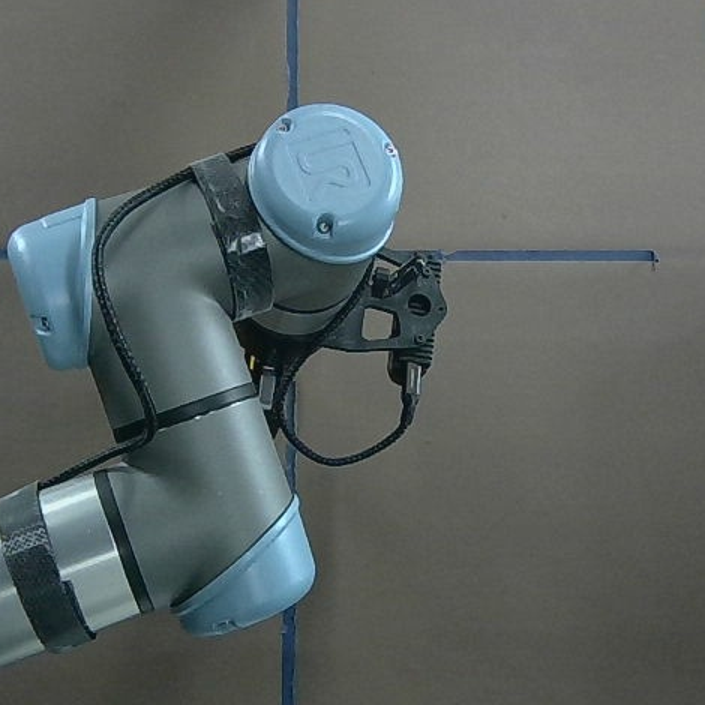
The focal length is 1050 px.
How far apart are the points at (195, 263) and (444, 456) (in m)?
0.386
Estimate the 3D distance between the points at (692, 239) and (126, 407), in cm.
59.6
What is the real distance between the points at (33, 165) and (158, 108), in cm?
12.2
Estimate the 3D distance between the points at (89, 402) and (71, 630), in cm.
38.0
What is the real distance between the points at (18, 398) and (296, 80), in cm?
38.4
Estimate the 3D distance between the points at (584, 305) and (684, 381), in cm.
10.3
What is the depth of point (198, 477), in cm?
49.7
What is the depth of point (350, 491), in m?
0.827
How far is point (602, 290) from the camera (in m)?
0.890
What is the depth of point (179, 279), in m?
0.502
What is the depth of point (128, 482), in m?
0.503
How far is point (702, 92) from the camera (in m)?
0.968
